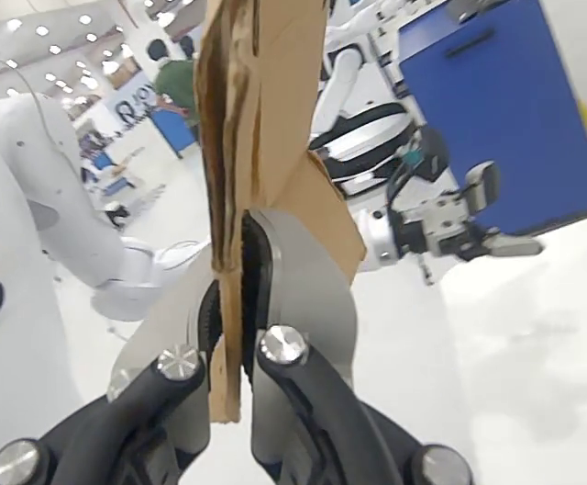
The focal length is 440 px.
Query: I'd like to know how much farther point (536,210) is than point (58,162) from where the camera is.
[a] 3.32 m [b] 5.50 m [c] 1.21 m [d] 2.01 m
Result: [c] 1.21 m
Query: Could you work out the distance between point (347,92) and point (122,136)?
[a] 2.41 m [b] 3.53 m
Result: [b] 3.53 m
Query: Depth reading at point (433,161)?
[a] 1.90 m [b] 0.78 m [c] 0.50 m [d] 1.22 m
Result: [c] 0.50 m
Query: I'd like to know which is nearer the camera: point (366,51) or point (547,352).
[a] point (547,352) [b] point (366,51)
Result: [a] point (547,352)
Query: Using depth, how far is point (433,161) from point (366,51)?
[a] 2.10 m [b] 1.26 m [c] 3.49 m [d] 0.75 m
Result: [a] 2.10 m
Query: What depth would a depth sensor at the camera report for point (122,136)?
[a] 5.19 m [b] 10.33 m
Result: [a] 5.19 m
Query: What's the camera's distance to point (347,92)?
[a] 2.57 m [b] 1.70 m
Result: [a] 2.57 m
